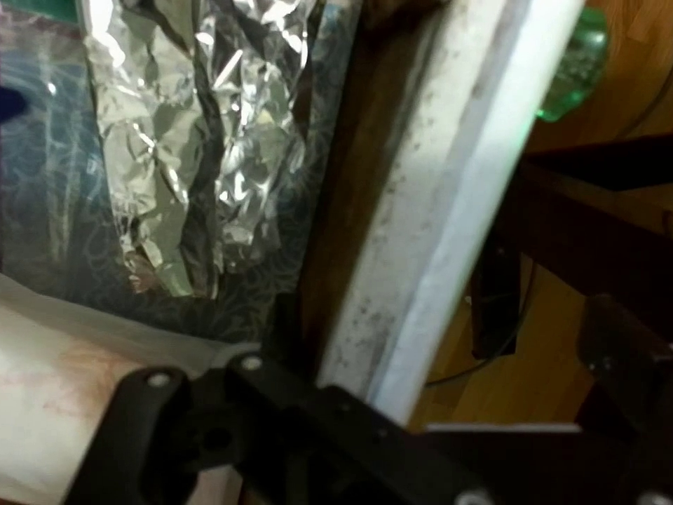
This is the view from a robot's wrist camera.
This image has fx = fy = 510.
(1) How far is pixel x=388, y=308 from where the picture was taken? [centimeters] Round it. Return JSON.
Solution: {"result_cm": 12}
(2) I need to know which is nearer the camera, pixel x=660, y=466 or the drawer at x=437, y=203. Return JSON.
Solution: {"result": "pixel x=660, y=466"}
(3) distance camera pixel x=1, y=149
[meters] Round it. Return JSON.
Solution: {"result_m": 0.20}
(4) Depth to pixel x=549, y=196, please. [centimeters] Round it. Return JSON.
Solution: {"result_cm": 56}
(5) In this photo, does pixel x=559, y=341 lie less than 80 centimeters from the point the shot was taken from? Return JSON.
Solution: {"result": false}
